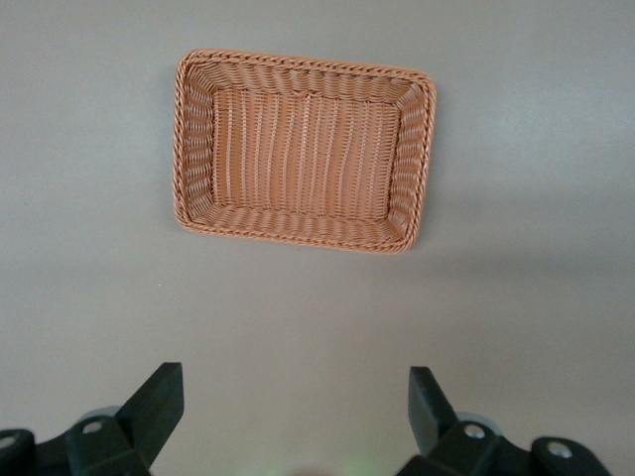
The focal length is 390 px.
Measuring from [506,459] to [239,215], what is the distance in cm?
51.8

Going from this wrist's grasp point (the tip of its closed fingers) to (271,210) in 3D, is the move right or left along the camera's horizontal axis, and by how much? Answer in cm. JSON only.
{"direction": "left", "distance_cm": 6.5}

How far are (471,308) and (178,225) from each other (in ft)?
1.595

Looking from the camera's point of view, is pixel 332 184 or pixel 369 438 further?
pixel 369 438

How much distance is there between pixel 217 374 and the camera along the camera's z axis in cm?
65.5

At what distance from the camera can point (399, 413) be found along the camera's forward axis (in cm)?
65.5

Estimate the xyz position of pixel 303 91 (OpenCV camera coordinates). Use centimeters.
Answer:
(-2.5, -21.5, 54.7)

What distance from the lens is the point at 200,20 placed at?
21.47 inches

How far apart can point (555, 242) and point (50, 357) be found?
0.858m

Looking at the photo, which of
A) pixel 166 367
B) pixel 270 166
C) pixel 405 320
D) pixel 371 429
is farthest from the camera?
pixel 371 429

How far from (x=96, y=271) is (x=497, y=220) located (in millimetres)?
645

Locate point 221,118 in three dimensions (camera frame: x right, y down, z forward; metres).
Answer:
(-0.147, -0.184, 0.569)

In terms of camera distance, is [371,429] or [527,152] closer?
[527,152]

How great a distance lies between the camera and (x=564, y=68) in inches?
21.27

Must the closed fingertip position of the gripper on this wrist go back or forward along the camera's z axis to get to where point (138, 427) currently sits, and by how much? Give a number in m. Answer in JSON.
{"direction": "back", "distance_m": 0.048}

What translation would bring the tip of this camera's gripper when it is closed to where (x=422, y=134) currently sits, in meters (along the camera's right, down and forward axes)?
(0.145, -0.206, 0.345)

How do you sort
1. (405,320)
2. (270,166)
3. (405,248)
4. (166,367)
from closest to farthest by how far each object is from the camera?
1. (166,367)
2. (405,248)
3. (270,166)
4. (405,320)

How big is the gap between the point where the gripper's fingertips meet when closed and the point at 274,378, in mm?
521

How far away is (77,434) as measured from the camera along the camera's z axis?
103mm

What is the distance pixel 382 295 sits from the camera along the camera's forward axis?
61.6 centimetres

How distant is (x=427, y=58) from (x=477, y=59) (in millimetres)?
72

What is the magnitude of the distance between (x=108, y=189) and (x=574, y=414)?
85.0 centimetres

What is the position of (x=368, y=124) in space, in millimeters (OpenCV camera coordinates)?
(70, -172, 560)

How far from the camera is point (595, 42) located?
532mm

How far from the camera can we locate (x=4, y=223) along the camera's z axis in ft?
2.020

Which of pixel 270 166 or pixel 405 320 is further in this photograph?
pixel 405 320

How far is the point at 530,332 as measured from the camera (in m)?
0.619
